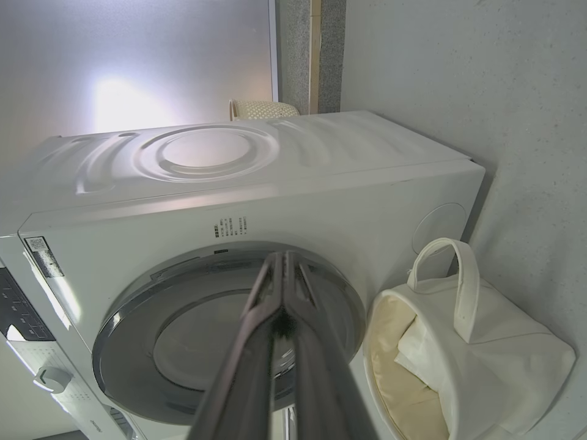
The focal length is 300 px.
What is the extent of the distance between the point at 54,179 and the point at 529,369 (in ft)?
2.516

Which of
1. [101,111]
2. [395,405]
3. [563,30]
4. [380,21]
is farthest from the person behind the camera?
[101,111]

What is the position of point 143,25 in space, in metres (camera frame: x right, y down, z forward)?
(-0.525, -0.685, 1.016)

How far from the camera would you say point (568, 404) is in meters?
0.437

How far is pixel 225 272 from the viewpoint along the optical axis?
439 millimetres

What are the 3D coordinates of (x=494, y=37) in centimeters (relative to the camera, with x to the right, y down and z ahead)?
(33.9, -30.8, 49.9)

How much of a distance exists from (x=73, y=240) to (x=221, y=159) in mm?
252

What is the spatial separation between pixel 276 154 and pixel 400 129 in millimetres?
327

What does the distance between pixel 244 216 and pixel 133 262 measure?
0.176 metres

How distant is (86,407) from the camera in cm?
59.1

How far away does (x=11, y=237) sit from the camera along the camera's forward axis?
14.02 inches

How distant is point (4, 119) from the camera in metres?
1.004

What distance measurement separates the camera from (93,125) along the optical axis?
1110mm

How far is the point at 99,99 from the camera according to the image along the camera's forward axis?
3.536 ft

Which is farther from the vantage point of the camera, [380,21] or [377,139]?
[380,21]

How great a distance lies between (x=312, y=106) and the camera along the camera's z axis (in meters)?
1.055

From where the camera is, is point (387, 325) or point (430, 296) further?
point (387, 325)

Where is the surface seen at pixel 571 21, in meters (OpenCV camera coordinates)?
(0.369, -0.263, 0.382)

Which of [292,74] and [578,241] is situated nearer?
[578,241]

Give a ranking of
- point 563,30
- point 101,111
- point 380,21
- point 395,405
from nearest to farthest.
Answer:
point 563,30 < point 395,405 < point 380,21 < point 101,111

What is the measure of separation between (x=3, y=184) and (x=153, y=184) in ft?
0.830

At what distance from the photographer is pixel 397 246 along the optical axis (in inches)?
21.46

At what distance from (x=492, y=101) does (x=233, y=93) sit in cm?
96.6
